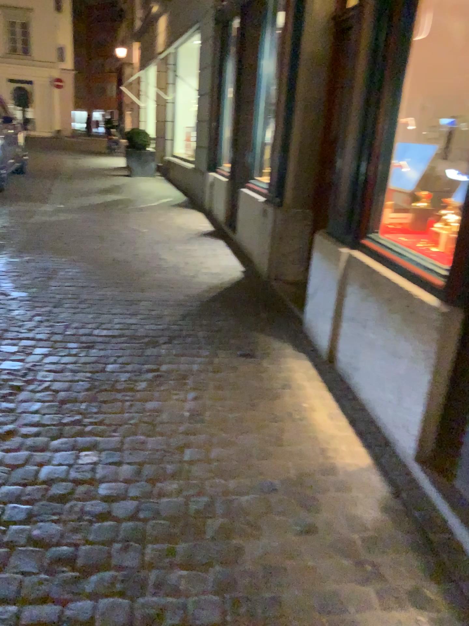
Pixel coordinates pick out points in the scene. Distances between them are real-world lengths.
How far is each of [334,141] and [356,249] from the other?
1704mm

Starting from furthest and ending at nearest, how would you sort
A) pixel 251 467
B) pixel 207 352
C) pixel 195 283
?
pixel 195 283 > pixel 207 352 > pixel 251 467

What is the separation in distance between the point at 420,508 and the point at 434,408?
0.40 m

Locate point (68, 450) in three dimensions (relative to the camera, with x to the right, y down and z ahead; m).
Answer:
(-0.71, 0.62, 2.23)

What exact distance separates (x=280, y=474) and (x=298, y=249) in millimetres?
2769

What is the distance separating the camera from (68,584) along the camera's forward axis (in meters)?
1.60

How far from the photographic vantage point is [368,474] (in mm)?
2188

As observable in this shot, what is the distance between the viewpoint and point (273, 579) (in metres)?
1.66

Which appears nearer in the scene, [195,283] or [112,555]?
[112,555]

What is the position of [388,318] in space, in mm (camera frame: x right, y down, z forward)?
(764, 58, 2553)

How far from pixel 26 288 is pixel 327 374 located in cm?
249

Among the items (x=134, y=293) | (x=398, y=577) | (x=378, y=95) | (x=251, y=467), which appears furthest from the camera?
(x=134, y=293)

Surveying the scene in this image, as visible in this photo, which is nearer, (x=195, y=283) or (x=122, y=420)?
(x=122, y=420)

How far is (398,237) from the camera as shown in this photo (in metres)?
2.89

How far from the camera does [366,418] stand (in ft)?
8.69

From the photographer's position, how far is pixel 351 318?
119 inches

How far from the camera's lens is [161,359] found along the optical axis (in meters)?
3.14

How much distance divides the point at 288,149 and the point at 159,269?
5.28 ft

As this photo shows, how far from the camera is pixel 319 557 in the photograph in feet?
5.76

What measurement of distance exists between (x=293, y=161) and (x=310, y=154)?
0.16 meters

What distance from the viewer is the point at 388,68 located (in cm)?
270

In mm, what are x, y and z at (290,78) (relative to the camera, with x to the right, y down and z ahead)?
(492, -1959, 4457)

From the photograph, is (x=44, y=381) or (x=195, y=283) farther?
(x=195, y=283)
